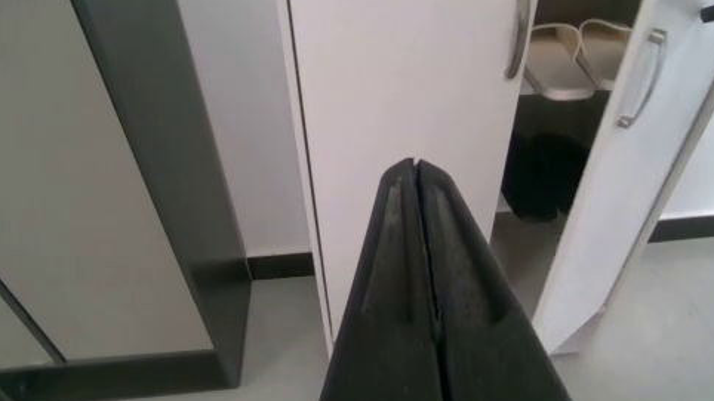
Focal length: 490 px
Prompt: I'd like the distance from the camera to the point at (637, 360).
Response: 109.1 cm, roughly.

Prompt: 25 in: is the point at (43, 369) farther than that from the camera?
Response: Yes.

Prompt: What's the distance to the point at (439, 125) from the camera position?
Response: About 65.6 cm from the camera.

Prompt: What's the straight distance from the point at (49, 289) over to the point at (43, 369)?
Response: The distance is about 31.3 cm.

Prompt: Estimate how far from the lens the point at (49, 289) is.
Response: 86.7 cm, roughly.

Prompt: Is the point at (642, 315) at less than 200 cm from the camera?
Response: Yes.

